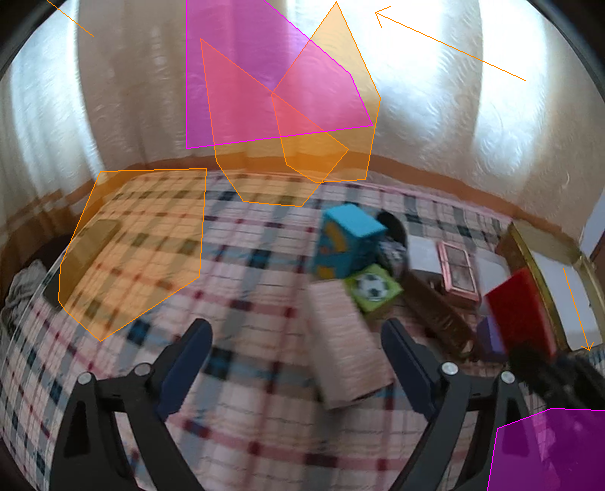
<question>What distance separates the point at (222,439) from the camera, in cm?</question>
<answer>11.2 cm</answer>
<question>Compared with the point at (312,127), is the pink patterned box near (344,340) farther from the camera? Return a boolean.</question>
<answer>False</answer>
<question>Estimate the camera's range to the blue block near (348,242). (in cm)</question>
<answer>15.9 cm</answer>
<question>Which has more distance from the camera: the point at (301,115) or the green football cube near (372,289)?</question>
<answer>The point at (301,115)</answer>
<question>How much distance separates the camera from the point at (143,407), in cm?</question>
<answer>4.7 cm</answer>
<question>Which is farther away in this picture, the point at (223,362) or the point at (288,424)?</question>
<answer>The point at (223,362)</answer>
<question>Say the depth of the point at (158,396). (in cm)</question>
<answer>5.6 cm</answer>
